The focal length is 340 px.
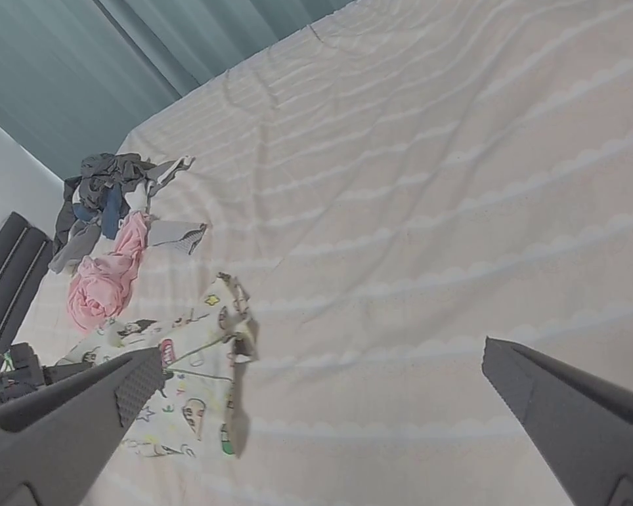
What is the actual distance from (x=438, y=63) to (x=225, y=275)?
532 millimetres

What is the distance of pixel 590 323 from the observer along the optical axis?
256 mm

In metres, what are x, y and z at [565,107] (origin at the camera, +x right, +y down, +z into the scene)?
(0.288, -0.153, 0.310)

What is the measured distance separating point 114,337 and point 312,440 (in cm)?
37.5

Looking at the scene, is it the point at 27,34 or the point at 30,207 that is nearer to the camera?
the point at 27,34

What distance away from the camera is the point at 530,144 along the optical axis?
340mm

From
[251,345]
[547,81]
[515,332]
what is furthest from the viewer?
[251,345]

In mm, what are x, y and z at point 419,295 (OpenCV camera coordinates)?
(112, 48, 370)

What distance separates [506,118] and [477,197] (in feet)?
0.371

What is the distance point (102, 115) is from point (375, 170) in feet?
6.699

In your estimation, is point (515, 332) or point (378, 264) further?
point (378, 264)

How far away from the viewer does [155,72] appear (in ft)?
5.032

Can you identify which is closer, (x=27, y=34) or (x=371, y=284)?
(x=371, y=284)

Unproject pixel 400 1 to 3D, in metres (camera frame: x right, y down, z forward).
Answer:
(0.229, -0.650, 0.723)

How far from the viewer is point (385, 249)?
42.4 cm

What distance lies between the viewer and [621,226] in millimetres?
259

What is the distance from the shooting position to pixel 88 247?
0.949 metres

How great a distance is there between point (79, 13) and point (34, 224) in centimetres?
169.9

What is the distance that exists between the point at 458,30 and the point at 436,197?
372 millimetres

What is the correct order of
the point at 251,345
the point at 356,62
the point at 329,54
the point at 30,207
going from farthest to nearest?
the point at 30,207
the point at 329,54
the point at 356,62
the point at 251,345

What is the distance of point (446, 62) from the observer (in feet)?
1.707

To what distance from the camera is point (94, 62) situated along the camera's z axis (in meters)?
1.469

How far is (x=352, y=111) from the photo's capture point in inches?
24.29
